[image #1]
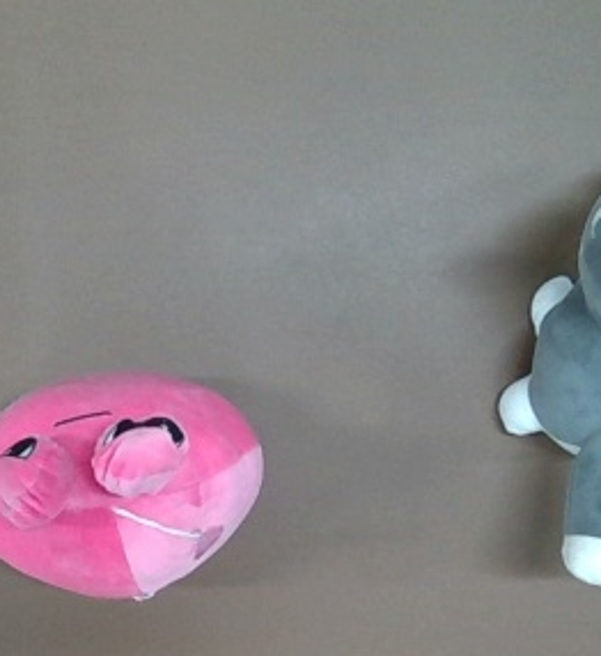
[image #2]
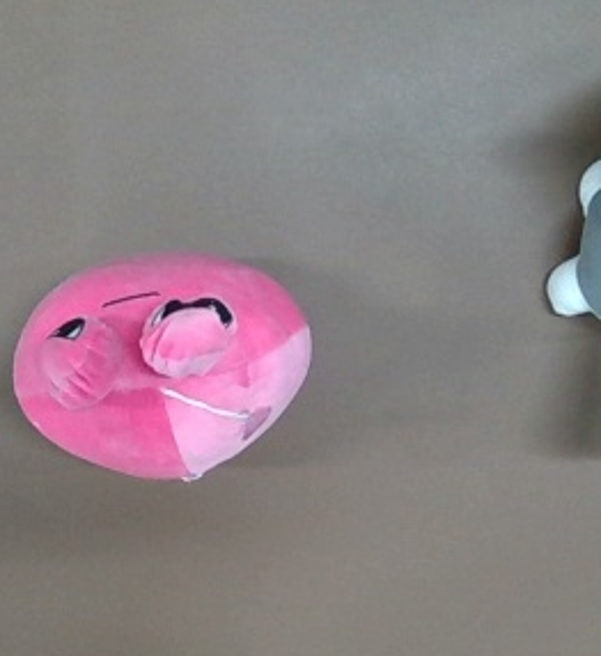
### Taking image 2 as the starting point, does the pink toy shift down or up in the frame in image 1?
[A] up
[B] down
B

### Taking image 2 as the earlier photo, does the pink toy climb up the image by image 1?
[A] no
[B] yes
A

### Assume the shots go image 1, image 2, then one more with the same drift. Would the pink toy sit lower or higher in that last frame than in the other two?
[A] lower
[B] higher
B

